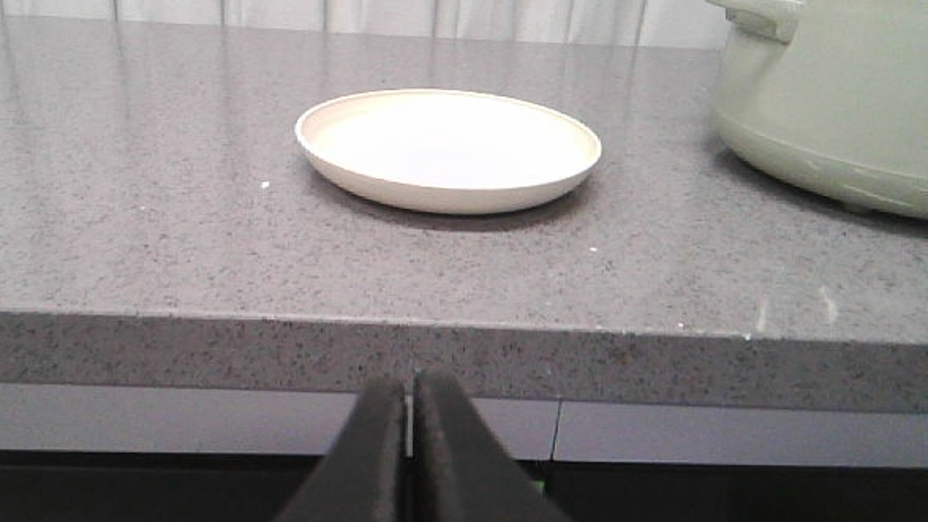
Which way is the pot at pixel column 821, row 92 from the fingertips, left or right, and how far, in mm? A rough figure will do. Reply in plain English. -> 246 millimeters to the right to line up with the pot at pixel column 821, row 92.
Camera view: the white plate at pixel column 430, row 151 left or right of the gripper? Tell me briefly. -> Going by the photo, right.
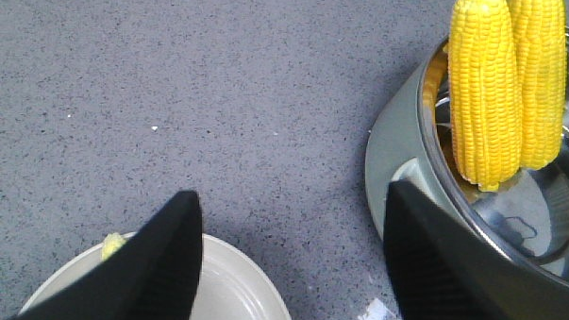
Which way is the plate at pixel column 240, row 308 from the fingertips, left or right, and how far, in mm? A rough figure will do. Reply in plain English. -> 37 millimeters to the left to line up with the plate at pixel column 240, row 308.
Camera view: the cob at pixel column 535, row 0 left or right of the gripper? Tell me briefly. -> Going by the photo, right.
